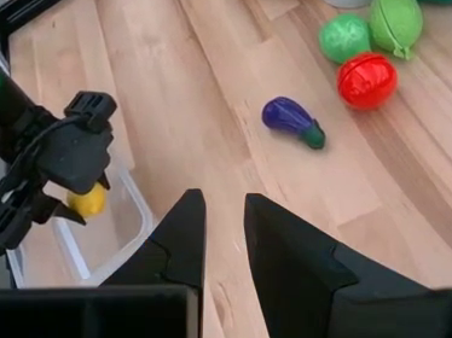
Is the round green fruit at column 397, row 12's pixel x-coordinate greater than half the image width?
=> yes
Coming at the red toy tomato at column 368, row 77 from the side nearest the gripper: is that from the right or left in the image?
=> left
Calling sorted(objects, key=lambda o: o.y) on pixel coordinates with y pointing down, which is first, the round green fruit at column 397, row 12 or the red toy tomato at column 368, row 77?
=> the round green fruit
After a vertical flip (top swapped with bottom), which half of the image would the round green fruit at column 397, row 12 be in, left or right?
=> right
